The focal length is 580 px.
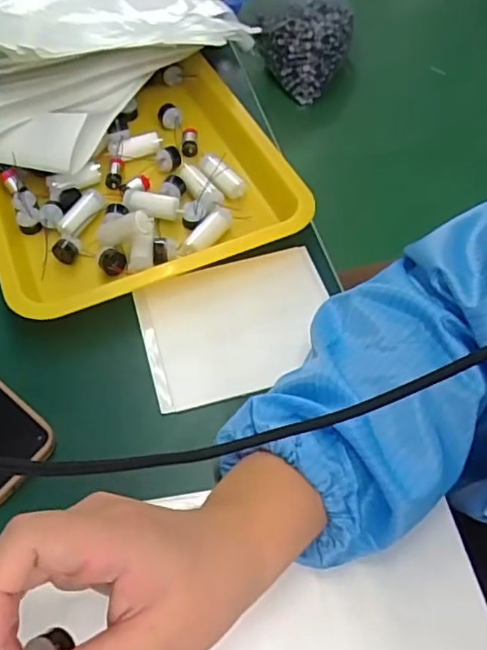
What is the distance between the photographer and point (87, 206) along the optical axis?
492 millimetres

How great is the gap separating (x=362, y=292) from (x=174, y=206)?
196mm

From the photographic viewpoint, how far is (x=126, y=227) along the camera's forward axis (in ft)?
1.540

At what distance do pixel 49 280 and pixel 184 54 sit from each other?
0.880ft

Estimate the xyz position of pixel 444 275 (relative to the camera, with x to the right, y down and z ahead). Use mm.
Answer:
(118, -30, 360)

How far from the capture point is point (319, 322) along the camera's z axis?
392 millimetres

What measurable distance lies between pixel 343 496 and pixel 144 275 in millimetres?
220

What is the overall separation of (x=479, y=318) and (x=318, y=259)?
173 millimetres

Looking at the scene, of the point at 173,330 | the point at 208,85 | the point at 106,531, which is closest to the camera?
the point at 106,531

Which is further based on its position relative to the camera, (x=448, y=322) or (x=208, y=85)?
(x=208, y=85)

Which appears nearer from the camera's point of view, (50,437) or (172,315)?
(50,437)

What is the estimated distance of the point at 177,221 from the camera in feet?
1.656

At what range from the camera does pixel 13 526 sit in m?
0.224

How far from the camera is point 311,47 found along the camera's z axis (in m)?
1.854

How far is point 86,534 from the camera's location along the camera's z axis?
0.758 ft

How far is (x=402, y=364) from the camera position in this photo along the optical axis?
0.351 metres

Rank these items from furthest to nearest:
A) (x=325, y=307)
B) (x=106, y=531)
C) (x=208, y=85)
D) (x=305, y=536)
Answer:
(x=208, y=85) → (x=325, y=307) → (x=305, y=536) → (x=106, y=531)

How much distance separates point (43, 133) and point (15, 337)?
19.1 cm

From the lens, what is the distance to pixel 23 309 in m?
0.419

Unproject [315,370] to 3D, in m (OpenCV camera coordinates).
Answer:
(0.041, 0.026, 0.349)

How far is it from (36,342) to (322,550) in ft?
0.799

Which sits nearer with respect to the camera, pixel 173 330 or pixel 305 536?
pixel 305 536

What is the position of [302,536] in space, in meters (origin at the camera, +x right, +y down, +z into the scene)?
(0.029, 0.109, 0.309)
